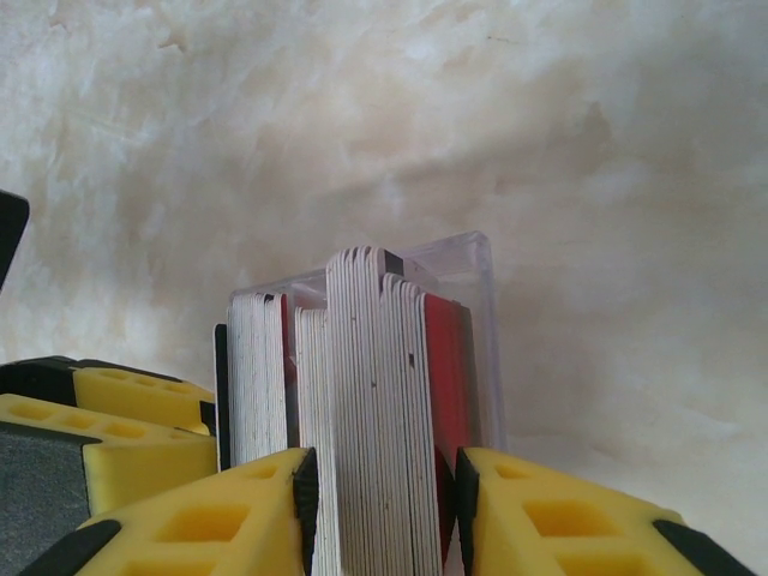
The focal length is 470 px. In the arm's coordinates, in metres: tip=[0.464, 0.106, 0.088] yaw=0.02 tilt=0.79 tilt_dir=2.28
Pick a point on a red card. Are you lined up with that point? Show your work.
Red card: pixel (448, 385)
Spot straight below the gripper: (405, 464)
Error right in the picture ≈ 0.006 m
Error up in the picture ≈ 0.016 m
Picture right, in the arm's axes = (cos(yaw), sin(yaw)) = (cos(0.02), sin(0.02)) = (1.000, 0.020)
Picture up, in the arm's axes = (-sin(yaw), cos(yaw)) = (-0.020, 1.000)
Move = error right × picture right + error up × picture up = 0.006 × (1.000, 0.020) + 0.016 × (-0.020, 1.000) = (0.006, 0.016) m
New position = tip + move = (0.464, 0.106) + (0.006, 0.016) = (0.470, 0.122) m
Distance to move = √(0.006² + 0.016²) = 0.017 m
Lined up (within 0.02 m)? 0.017 < 0.02, so yes
